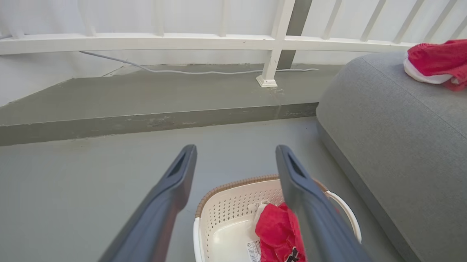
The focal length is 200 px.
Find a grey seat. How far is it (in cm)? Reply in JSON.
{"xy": [396, 135], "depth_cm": 40.2}
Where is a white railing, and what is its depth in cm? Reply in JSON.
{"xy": [196, 40], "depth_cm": 62.1}
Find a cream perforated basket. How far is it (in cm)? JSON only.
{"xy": [221, 211], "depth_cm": 45.4}
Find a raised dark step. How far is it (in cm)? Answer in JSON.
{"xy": [132, 118], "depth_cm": 61.8}
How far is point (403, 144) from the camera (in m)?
0.390
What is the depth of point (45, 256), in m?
0.403
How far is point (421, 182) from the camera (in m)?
0.359
